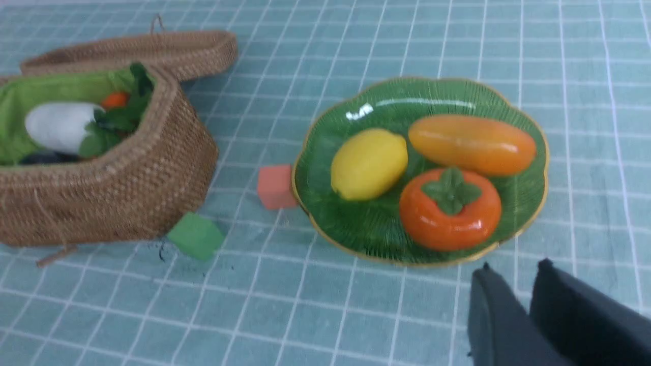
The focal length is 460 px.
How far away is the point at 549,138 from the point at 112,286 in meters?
0.49

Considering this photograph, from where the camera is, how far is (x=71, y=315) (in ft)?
1.57

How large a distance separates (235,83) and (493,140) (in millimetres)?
377

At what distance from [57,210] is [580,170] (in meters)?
0.52

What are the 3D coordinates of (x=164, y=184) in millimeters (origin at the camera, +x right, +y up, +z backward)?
(-174, 7, -469)

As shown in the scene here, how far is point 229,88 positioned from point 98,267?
11.42 inches

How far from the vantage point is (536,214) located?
0.40 meters

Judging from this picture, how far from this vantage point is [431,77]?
0.58 m

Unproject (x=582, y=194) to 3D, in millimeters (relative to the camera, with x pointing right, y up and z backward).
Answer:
(239, -3, -449)

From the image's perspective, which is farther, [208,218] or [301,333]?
[208,218]

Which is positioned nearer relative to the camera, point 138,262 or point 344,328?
point 344,328

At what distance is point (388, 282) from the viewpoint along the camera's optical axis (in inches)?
17.00

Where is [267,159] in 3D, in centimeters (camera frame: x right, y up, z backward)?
(-8.1, 3.8, -55.4)

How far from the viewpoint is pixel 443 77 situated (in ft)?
1.90

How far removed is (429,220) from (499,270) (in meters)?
0.08

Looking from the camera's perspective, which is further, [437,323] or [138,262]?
[138,262]

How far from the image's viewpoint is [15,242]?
1.707 feet

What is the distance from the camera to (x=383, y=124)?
21.29 inches

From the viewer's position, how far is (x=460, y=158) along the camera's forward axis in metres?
0.44

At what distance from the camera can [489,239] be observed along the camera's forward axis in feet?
1.33

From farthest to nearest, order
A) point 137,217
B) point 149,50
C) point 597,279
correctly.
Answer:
point 149,50 → point 137,217 → point 597,279

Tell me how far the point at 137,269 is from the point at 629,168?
0.51 meters

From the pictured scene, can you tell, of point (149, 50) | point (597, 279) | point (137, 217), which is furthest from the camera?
point (149, 50)
